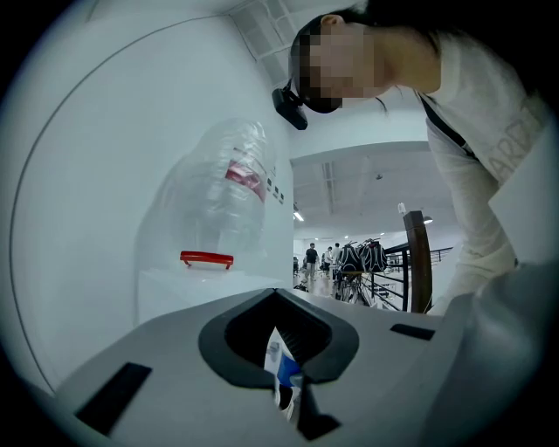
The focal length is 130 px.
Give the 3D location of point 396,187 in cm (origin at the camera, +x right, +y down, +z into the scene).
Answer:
(387.3, -117.0, 340.5)

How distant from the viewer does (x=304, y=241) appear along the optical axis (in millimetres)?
6368

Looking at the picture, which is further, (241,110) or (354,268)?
(354,268)

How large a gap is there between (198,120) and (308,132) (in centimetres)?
176.4

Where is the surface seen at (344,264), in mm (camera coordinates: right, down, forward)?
(1097, 704, 1995)

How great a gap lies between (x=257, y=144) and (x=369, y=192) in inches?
192.27

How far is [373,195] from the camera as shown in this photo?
4.023 meters

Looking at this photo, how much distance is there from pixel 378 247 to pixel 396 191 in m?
3.562

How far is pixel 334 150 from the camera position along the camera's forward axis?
1492mm

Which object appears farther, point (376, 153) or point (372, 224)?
point (372, 224)

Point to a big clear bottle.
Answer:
(218, 196)

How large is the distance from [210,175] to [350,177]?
415.5 cm

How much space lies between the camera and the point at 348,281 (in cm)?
287.8

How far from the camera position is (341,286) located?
288.3 cm

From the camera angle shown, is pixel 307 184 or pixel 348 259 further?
pixel 307 184

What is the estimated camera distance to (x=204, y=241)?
0.244m

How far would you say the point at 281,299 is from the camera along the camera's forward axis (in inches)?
3.67

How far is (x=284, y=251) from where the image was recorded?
119.6cm
